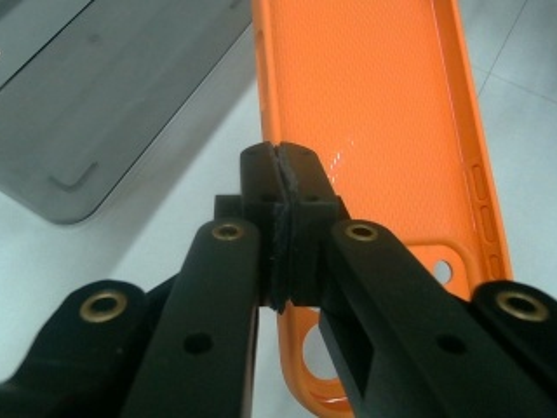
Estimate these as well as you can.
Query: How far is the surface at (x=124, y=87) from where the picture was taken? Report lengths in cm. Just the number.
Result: 23.1
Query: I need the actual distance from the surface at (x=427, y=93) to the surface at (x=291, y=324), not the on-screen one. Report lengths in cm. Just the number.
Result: 10.1
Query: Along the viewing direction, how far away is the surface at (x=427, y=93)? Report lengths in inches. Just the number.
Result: 5.8
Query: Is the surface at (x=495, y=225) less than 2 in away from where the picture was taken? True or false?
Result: False
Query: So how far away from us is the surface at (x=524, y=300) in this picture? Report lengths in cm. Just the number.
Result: 6.8
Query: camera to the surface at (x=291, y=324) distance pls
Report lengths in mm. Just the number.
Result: 108
